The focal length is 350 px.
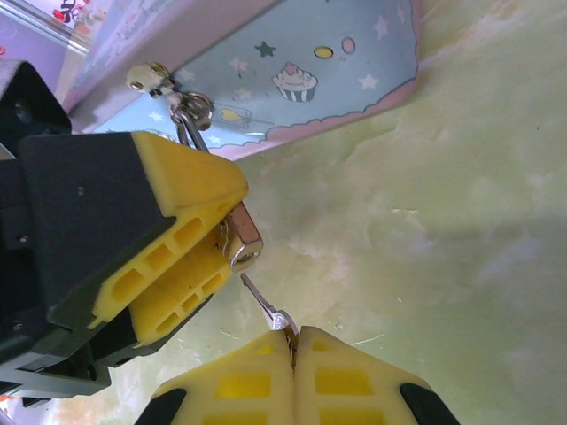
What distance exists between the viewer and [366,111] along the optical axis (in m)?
0.16

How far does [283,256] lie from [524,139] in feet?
0.37

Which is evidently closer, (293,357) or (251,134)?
(293,357)

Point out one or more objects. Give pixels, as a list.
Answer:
- small key [264, 303]

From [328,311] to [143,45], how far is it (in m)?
0.13

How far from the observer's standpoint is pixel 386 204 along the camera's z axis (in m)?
0.14

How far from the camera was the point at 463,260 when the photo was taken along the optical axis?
12.0cm

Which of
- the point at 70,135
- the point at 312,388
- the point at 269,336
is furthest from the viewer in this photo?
the point at 70,135

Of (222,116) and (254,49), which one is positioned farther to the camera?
(222,116)

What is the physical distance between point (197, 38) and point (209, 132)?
0.203ft

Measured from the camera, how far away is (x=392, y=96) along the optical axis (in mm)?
147

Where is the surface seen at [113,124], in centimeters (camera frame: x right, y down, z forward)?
(-8.8, -4.6, 17.6)

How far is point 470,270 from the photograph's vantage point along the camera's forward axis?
11.8 centimetres

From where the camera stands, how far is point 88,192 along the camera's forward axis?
97 millimetres

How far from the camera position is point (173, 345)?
21.7 centimetres

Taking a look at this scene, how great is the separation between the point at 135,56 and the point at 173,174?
6.0 centimetres

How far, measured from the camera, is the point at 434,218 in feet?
0.43

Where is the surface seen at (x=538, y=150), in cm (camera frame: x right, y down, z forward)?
(8.4, -2.1, 11.3)
